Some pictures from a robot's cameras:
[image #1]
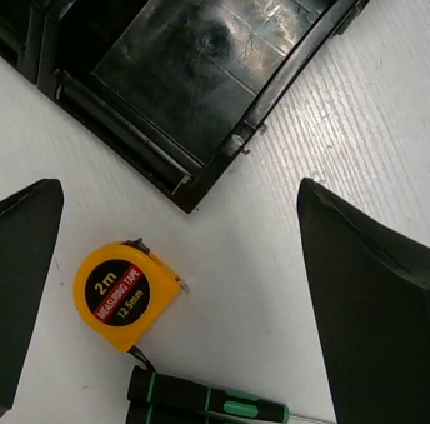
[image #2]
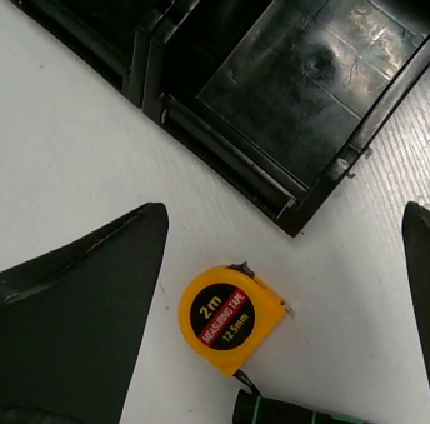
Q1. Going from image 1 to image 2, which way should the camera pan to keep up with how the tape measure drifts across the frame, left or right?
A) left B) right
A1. B

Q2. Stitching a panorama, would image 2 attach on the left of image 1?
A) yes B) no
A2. A

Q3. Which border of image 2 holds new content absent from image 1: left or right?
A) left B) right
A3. A

